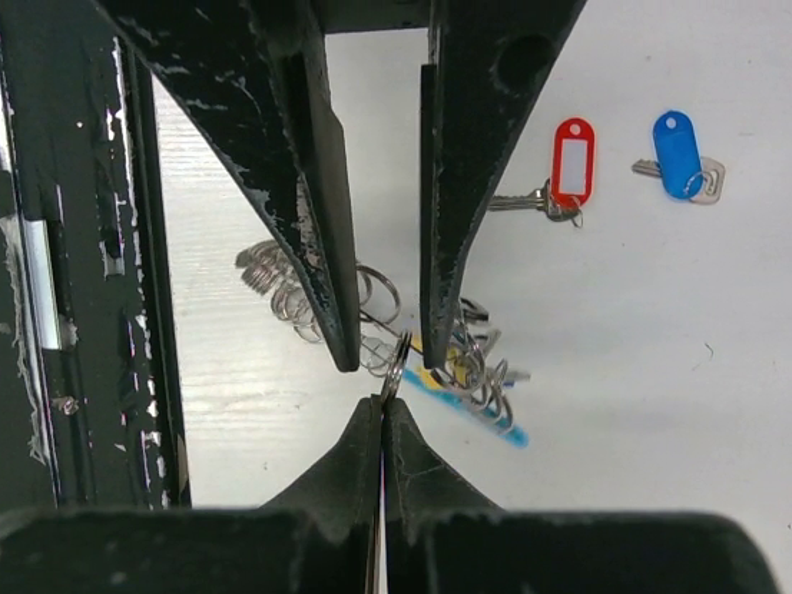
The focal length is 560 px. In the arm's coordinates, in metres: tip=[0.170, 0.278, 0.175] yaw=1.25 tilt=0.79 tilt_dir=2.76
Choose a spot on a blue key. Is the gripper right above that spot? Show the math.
Blue key: at (672, 132)
Where the gripper would land: (368, 344)
Offset right in the image: about 0.168 m
Offset up in the image: about 0.117 m
Image right, in the arm's axes = (cos(yaw), sin(yaw)) = (cos(1.25), sin(1.25)) = (0.315, 0.949)
Image up, in the arm's axes = (-sin(yaw), cos(yaw)) = (-0.949, 0.315)
Move = offset right * image right + offset up * image up = 0.168 * (0.315, 0.949) + 0.117 * (-0.949, 0.315) = (-0.058, 0.196) m
Target = tip + move = (0.170, 0.278) + (-0.058, 0.196) = (0.112, 0.474) m
Length of the move = sqrt((-0.058)^2 + 0.196^2) = 0.204 m
Lined up (within 0.02 m)? 0.204 >= 0.02, so no
